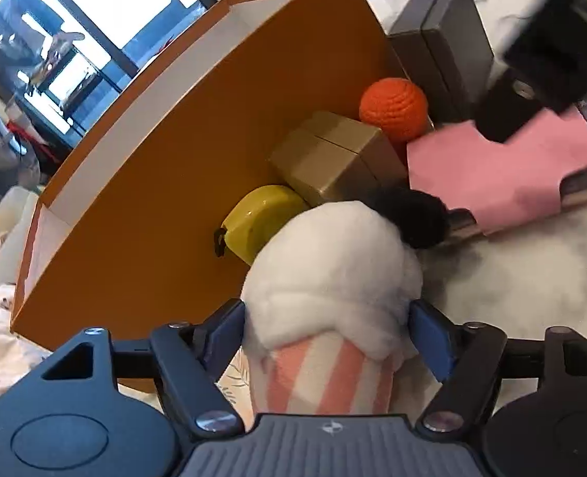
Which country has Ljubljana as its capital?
Slovenia

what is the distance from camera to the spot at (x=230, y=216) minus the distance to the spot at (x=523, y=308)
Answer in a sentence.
Depth-wise, the spot at (x=230, y=216) exceeds the spot at (x=523, y=308) by 68 mm.

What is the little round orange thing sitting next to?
A small brown box

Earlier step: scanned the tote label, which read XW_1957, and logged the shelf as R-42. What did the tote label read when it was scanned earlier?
XW_1957

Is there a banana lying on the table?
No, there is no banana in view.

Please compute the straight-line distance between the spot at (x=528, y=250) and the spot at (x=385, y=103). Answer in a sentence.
The spot at (x=385, y=103) lies at a distance from the spot at (x=528, y=250) of about 120 mm.

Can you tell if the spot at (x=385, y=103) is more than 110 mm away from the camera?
Yep.

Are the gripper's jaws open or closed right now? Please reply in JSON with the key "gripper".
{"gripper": "open"}

